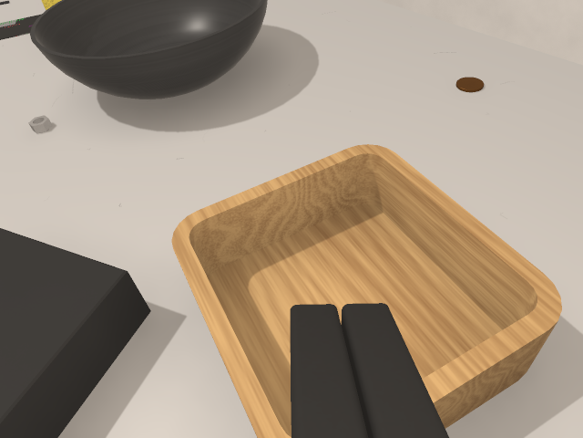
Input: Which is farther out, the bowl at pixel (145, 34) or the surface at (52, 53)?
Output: bowl at pixel (145, 34)
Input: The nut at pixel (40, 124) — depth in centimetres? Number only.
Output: 33
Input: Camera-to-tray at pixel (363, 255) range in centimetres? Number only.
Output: 22
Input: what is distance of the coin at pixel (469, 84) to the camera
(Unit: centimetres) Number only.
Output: 32
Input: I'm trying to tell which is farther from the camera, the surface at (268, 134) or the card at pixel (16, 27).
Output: card at pixel (16, 27)
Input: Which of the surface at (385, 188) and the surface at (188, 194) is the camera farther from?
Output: surface at (188, 194)
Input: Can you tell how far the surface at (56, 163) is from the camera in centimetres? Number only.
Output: 30
